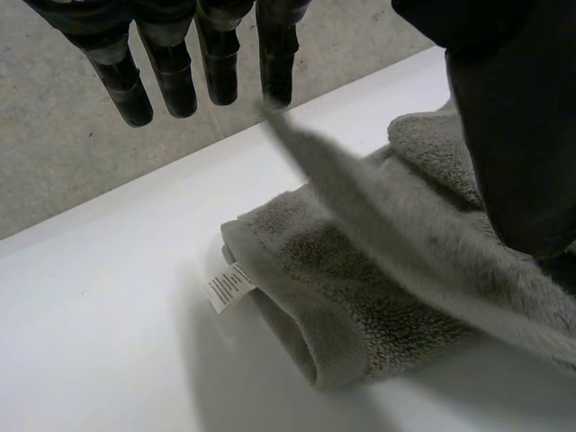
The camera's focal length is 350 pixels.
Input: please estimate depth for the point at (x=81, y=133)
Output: Roughly 59.8 centimeters from the viewpoint.
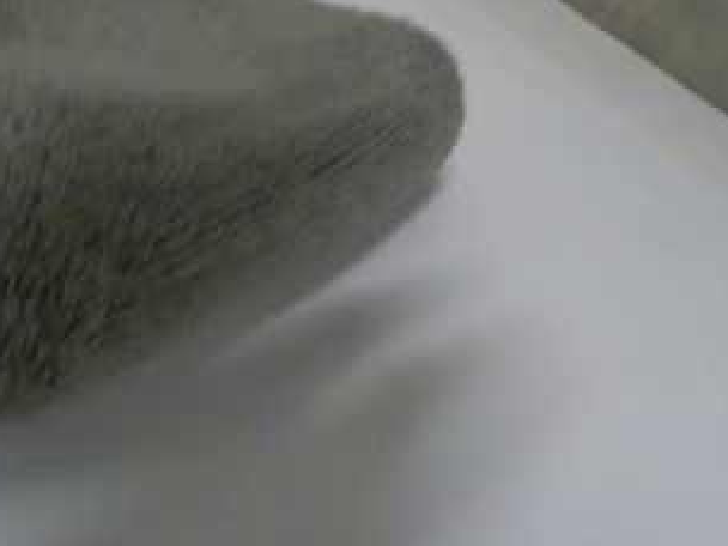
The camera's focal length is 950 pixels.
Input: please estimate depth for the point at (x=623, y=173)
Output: Roughly 44.1 centimeters from the viewpoint.
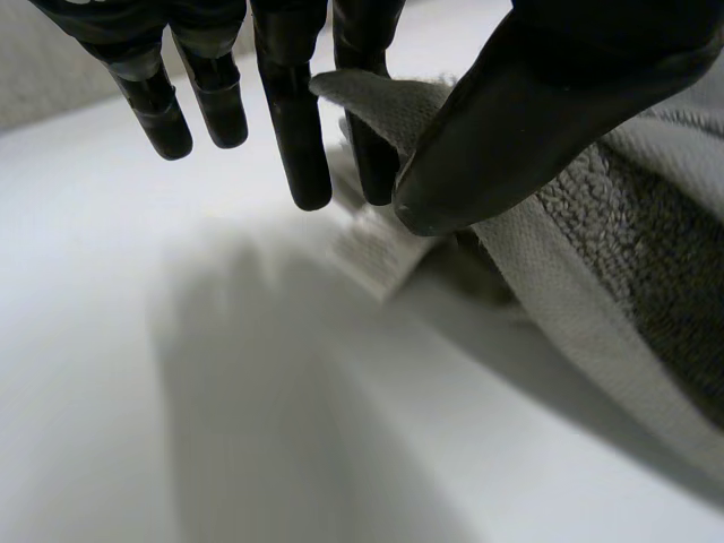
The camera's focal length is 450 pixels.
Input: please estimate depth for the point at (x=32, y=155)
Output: Roughly 41.6 centimeters from the viewpoint.
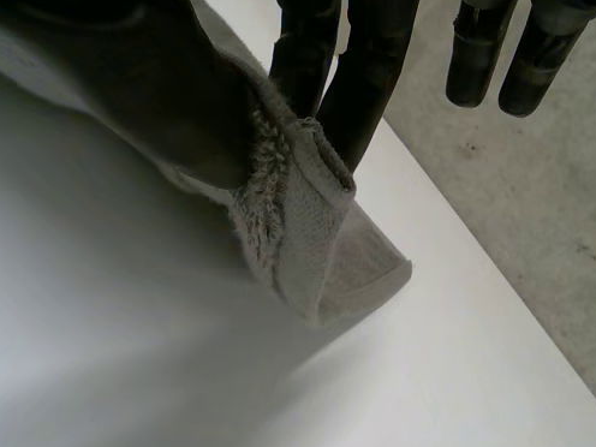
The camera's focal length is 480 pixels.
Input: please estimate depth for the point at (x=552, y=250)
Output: Roughly 62.7 centimeters from the viewpoint.
